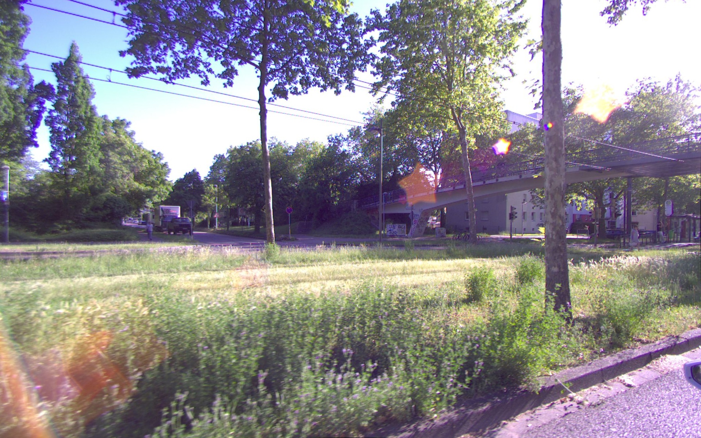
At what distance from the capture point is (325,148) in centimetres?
5495

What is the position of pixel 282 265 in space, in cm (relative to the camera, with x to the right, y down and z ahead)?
(-214, 128, 1085)

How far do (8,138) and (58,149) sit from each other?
465cm

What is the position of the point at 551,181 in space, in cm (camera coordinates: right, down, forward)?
(271, -52, 492)

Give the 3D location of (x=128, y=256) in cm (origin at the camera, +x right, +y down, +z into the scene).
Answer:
(-673, 99, 1077)

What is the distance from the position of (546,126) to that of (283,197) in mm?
43108

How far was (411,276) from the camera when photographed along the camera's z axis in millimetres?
9095

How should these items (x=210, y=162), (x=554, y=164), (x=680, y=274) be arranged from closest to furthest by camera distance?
(x=554, y=164) < (x=680, y=274) < (x=210, y=162)

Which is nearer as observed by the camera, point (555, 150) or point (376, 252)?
point (555, 150)

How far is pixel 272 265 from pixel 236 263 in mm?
1185

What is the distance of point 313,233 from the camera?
40209 mm

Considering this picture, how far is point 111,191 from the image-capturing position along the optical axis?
32.9 m

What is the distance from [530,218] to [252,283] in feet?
197

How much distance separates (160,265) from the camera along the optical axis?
33.5 feet

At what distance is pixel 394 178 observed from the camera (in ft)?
170

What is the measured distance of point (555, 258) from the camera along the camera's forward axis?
16.0ft

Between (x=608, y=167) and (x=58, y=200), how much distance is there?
41.7 meters

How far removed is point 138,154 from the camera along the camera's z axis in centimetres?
3740

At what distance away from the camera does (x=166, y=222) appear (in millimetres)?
45489

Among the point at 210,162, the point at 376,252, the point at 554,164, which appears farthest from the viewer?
the point at 210,162

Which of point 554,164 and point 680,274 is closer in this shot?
point 554,164

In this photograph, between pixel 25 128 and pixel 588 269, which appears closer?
pixel 588 269

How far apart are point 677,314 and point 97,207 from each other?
1473 inches
